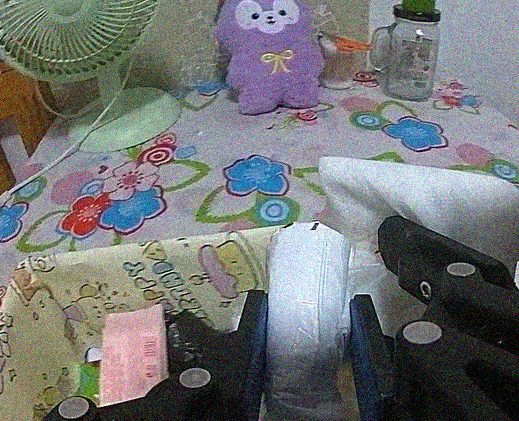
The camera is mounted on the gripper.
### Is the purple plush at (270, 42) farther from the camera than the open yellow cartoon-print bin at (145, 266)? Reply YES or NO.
YES

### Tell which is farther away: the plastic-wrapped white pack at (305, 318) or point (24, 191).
point (24, 191)

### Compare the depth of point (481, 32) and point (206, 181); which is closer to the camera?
point (206, 181)

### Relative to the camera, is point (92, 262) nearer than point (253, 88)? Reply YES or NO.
YES

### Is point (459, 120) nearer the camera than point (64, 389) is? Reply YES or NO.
NO

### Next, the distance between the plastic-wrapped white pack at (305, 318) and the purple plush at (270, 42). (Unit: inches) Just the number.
19.4

